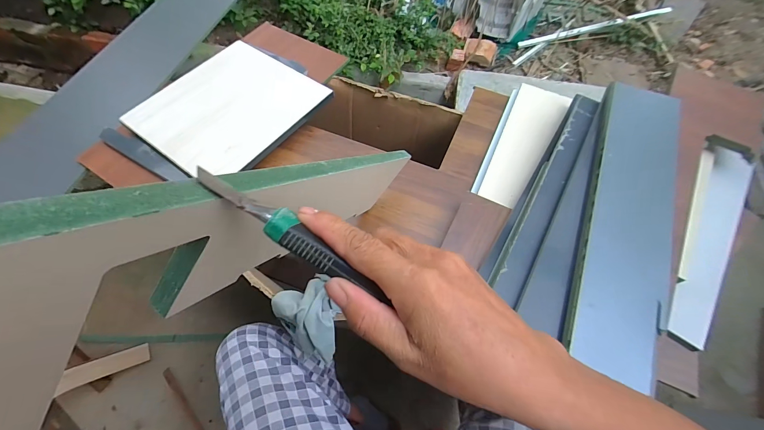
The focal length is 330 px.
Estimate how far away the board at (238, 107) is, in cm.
65.0
